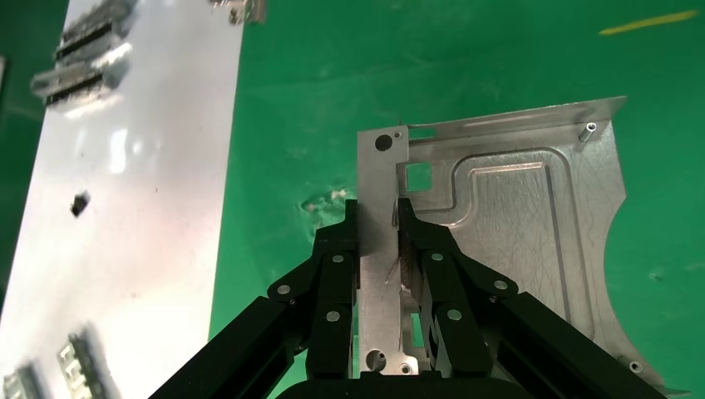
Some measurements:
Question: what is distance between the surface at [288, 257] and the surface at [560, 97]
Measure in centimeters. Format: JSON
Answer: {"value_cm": 24.4}

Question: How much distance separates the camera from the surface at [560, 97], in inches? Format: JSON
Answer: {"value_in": 10.1}

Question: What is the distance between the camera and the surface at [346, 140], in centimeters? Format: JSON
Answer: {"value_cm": 31.6}

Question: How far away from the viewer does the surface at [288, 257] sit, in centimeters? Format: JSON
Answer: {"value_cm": 31.1}

